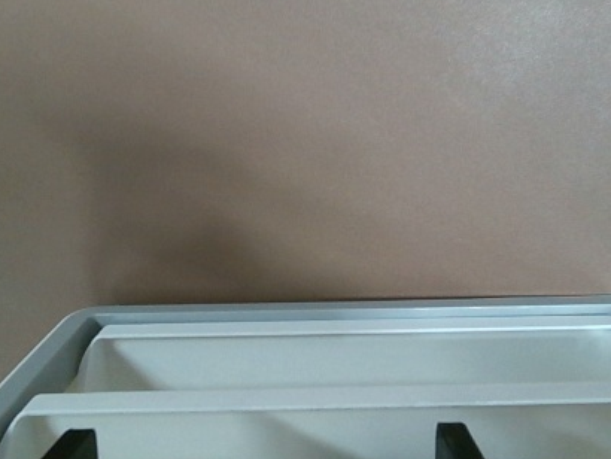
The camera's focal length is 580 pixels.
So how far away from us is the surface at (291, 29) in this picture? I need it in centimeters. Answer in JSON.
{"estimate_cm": 25.0}
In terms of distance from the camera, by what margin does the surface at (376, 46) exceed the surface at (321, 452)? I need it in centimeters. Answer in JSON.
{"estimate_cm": 4.4}
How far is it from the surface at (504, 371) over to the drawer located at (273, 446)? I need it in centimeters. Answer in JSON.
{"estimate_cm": 11.9}
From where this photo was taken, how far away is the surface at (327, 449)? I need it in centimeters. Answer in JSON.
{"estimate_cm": 20.6}
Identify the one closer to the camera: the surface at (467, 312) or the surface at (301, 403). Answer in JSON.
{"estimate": "surface at (301, 403)"}
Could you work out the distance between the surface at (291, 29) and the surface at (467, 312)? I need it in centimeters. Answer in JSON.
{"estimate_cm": 15.1}
